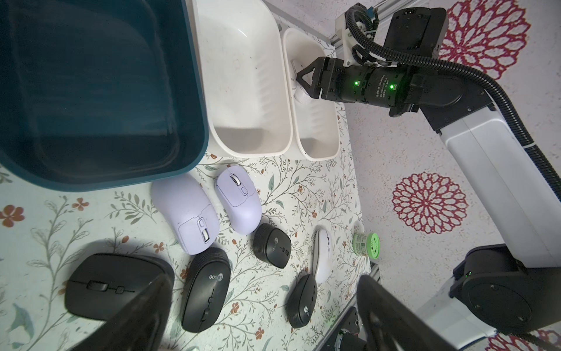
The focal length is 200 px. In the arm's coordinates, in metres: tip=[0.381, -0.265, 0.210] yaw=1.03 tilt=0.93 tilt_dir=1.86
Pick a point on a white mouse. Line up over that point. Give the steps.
White mouse: pixel (180, 199)
Going straight down, the gripper lands at: (156, 237)
Gap right in the image ≈ 0.015 m
Gap up in the image ≈ 0.044 m
Image right, in the arm's axes = (cos(yaw), sin(yaw)) = (cos(1.03), sin(1.03)) = (0.515, 0.857)
Image up, in the arm's axes = (-sin(yaw), cos(yaw)) = (-0.857, 0.515)
Move = gap right × image right + gap up × image up = 0.015 × (0.515, 0.857) + 0.044 × (-0.857, 0.515) = (-0.030, 0.036) m
New position = tip + move = (0.381, -0.265) + (-0.030, 0.036) = (0.351, -0.229) m
Distance to move = √((-0.030)² + 0.036²) = 0.047 m
Lined up before the move (within 0.02 m)? 0.047 ≥ 0.02, so no
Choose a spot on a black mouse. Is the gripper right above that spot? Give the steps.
Black mouse: pixel (301, 304)
Going straight down, the gripper lands at: (156, 237)
Gap right in the image ≈ 0.251 m
Gap up in the image ≈ -0.137 m
Image right, in the arm's axes = (cos(yaw), sin(yaw)) = (cos(1.03), sin(1.03)) = (0.515, 0.857)
Image up, in the arm's axes = (-sin(yaw), cos(yaw)) = (-0.857, 0.515)
Move = gap right × image right + gap up × image up = 0.251 × (0.515, 0.857) + (-0.137) × (-0.857, 0.515) = (0.247, 0.145) m
New position = tip + move = (0.381, -0.265) + (0.247, 0.145) = (0.628, -0.120) m
Distance to move = √(0.247² + 0.145²) = 0.286 m
Lined up (within 0.02 m)? 0.286 ≥ 0.02, so no
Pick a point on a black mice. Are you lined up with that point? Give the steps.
Black mice: pixel (207, 280)
Going straight down, the gripper lands at: (156, 237)
Gap right in the image ≈ 0.057 m
Gap up in the image ≈ -0.054 m
Image right, in the arm's axes = (cos(yaw), sin(yaw)) = (cos(1.03), sin(1.03)) = (0.515, 0.857)
Image up, in the arm's axes = (-sin(yaw), cos(yaw)) = (-0.857, 0.515)
Move = gap right × image right + gap up × image up = 0.057 × (0.515, 0.857) + (-0.054) × (-0.857, 0.515) = (0.076, 0.021) m
New position = tip + move = (0.381, -0.265) + (0.076, 0.021) = (0.457, -0.244) m
Distance to move = √(0.076² + 0.021²) = 0.079 m
Lined up (within 0.02 m)? 0.079 ≥ 0.02, so no
